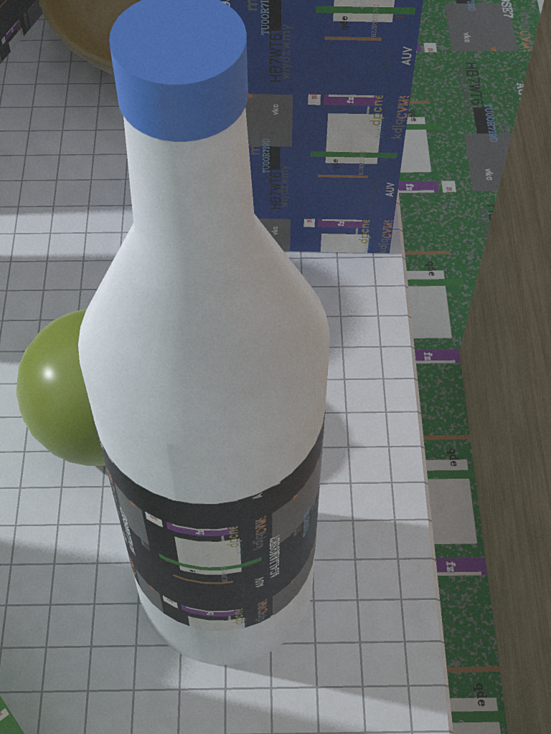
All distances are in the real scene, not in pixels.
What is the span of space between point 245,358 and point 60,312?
28.8 centimetres

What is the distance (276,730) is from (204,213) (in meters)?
0.265

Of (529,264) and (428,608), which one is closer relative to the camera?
(428,608)

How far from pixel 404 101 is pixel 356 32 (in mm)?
45

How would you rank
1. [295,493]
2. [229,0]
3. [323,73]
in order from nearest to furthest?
[295,493]
[229,0]
[323,73]

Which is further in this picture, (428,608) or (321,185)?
(321,185)

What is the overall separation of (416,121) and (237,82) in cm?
160.9

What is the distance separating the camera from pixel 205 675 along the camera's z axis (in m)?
0.479

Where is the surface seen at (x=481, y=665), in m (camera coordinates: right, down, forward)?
(0.238, 0.346, 1.328)

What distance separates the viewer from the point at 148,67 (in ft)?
0.807

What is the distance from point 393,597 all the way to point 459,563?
0.926 m

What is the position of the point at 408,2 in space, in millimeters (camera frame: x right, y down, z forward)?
(54, -149, 468)

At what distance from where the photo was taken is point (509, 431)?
125.9cm

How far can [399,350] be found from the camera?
0.570 m

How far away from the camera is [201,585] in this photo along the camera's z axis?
412 millimetres

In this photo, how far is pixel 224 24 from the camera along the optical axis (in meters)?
0.254

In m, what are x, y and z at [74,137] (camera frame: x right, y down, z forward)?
(-0.114, -0.130, 0.650)

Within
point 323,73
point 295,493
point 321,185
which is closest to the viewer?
point 295,493

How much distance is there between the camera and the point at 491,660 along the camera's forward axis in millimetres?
1331

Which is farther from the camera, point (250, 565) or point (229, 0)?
point (229, 0)

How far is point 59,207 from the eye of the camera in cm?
62.1

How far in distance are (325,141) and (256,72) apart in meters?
0.052

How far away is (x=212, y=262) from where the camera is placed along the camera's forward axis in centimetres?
29.4
